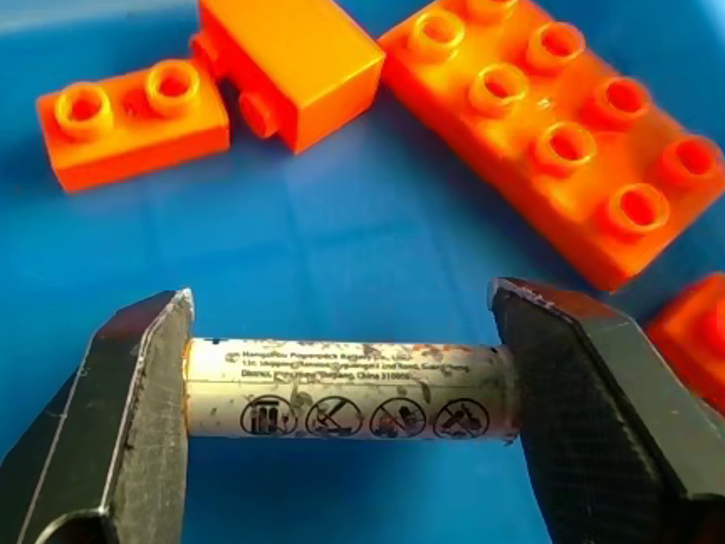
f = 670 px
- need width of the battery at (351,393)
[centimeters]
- 1.3 centimeters
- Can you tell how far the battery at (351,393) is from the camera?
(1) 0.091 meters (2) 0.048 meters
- (1)
